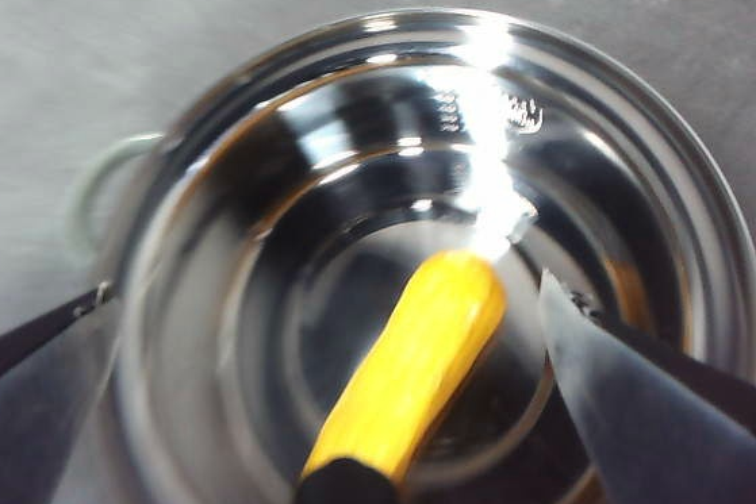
Q1. Quick sanity check: is the steamer seen at x=352, y=253 closer than 4.2in to the end effector tips? (yes/no)
A1. No.

Q2. If you want to line up with the corn seen at x=413, y=365, is it a left or a right move?
A2. right

Q3. Would the gripper still be short of the corn seen at x=413, y=365 after advancing 7in in the direction it points? (yes/no)
A3. No.

Q4. you need to point at the corn seen at x=413, y=365 - up or down in your camera picture?
A4. down

